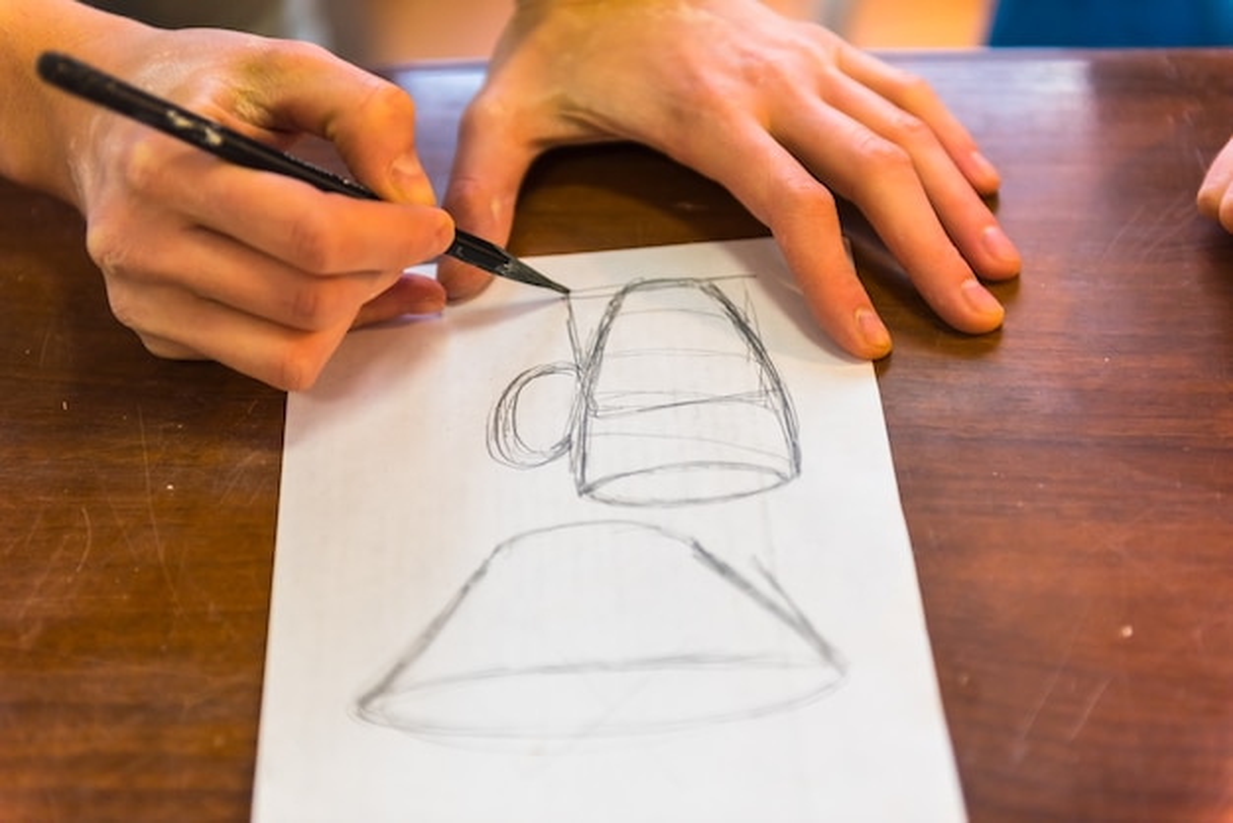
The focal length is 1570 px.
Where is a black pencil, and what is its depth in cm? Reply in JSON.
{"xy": [255, 154], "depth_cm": 44.1}
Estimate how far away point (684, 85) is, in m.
0.557
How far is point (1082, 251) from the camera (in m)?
0.527
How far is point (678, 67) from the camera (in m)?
0.563
